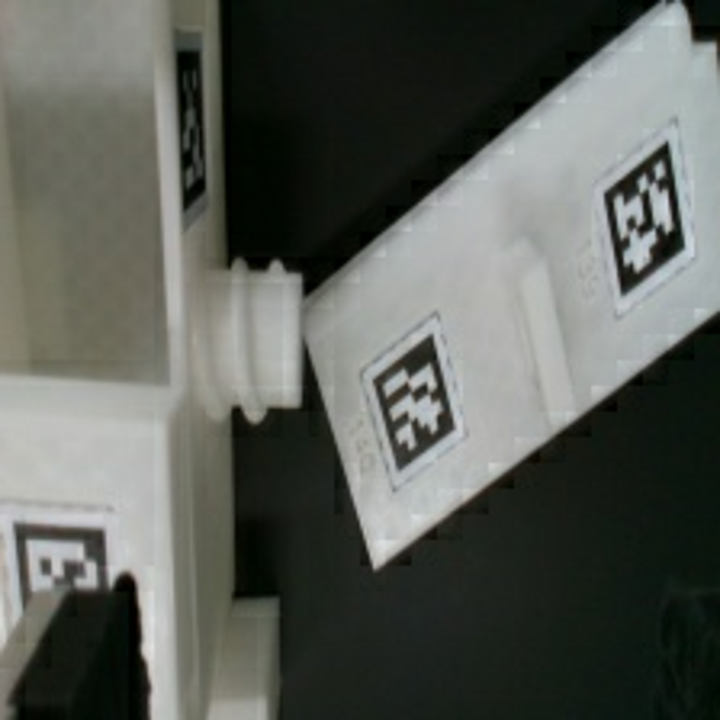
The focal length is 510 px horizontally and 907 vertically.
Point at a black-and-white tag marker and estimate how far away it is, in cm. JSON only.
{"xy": [644, 204], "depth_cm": 15.1}
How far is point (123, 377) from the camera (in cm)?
16.3
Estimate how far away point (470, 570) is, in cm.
18.4
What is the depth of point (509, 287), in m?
0.15
